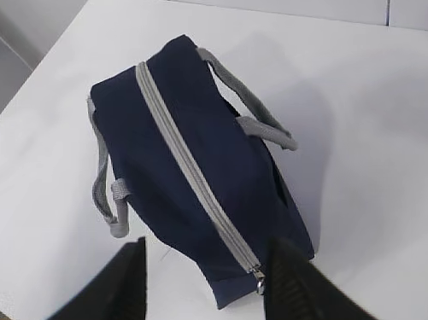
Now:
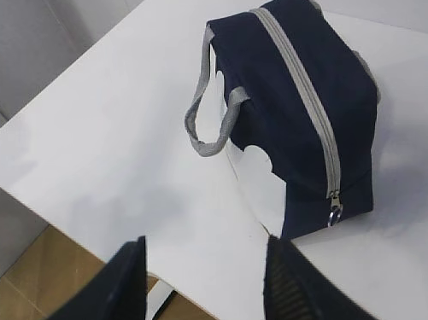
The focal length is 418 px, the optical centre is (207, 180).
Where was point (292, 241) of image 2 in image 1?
[235, 300]
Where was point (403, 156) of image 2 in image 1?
[347, 183]
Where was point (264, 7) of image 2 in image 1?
[147, 63]
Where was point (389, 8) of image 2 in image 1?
[321, 3]
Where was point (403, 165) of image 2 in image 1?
[347, 194]
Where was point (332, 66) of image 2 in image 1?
[218, 140]
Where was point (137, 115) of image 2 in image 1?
[70, 164]
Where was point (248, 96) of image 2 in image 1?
[128, 192]
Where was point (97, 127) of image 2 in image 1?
[30, 184]
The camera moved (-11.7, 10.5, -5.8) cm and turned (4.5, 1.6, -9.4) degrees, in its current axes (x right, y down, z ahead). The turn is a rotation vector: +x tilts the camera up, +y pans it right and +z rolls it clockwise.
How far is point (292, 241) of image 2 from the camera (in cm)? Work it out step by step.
In image 1: (235, 300)
Lens distortion: small
Without the rotation = (235, 300) rotated by (-4.5, -1.6, 9.4) degrees = (201, 338)
Parallax in y = 338 - 241 = 97 px
Pixels from centre = 338 - 180 = 158 px
Depth = (focal length * move down - pixels from centre * move ahead) / parallax = (418 * 10.5 - 158 * (-5.8)) / 97 = (4389 - (-916.4)) / 97 = 5305.4 / 97 = 54.7 cm
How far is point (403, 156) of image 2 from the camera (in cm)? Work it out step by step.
In image 1: (347, 183)
Lens distortion: small
Without the rotation = (347, 183) rotated by (-4.5, -1.6, 9.4) degrees = (330, 237)
Parallax in y = 237 - 156 = 81 px
Pixels from centre = 237 - 180 = 57 px
Depth = (focal length * move down - pixels from centre * move ahead) / parallax = (418 * 10.5 - 57 * (-5.8)) / 81 = (4389 - (-330.6)) / 81 = 4719.6 / 81 = 58.3 cm
